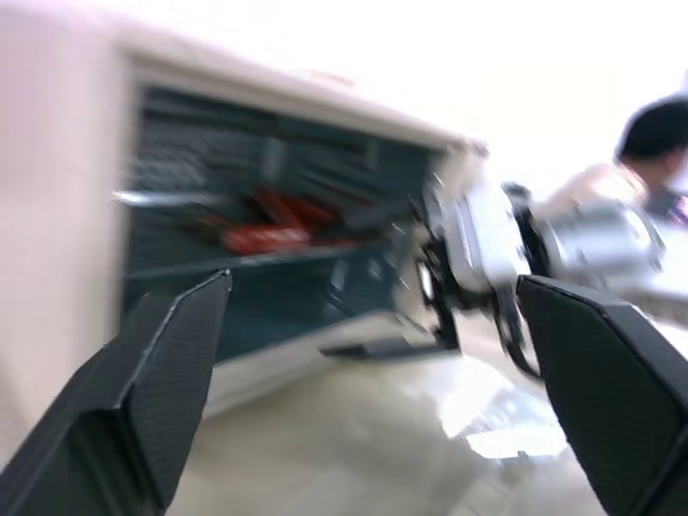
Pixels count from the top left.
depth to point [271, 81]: 16.8 centimeters.
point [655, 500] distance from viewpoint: 6.2 centimeters.
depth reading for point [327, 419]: 28.2 centimeters.
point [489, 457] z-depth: 28.6 centimeters.
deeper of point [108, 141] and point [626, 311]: Point [108, 141].
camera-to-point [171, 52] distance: 13.8 centimeters.
